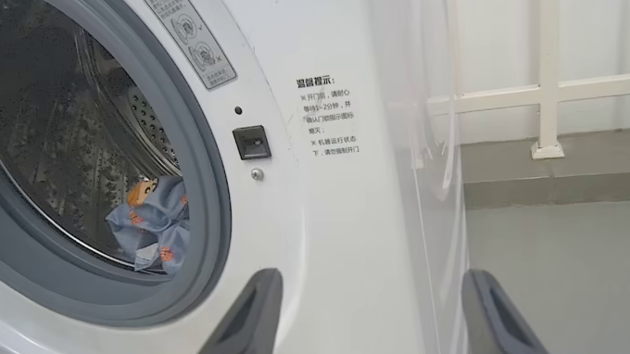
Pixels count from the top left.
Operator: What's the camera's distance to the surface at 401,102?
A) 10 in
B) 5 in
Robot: A) 10 in
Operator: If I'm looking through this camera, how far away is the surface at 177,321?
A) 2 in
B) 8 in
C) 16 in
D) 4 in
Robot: C) 16 in
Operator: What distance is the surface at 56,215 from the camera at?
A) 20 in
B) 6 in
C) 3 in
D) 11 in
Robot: A) 20 in
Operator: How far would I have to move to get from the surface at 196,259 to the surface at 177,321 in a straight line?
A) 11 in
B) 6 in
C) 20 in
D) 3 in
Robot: D) 3 in
